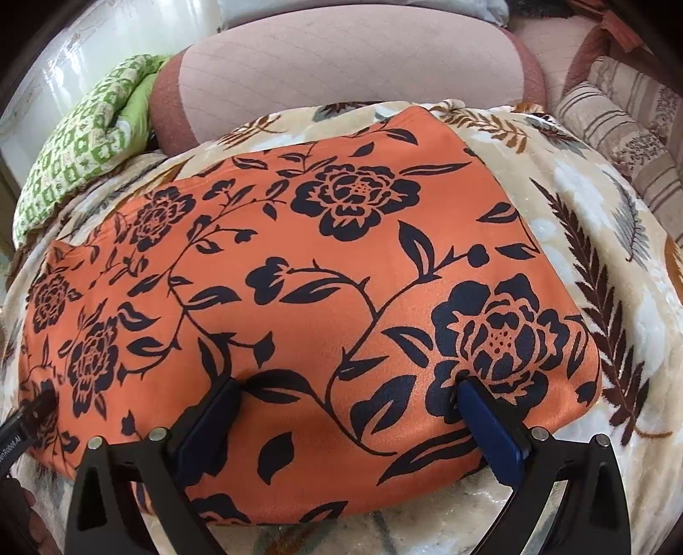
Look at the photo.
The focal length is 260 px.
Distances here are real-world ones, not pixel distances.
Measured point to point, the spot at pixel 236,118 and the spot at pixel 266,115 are 0.051m apart.
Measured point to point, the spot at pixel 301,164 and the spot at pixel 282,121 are 0.190m apart.
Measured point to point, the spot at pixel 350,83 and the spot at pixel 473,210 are 0.349m apart.
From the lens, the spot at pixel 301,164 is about 0.182m away.
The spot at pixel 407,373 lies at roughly 0.099m from the camera.
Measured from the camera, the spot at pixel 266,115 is 0.331m away.
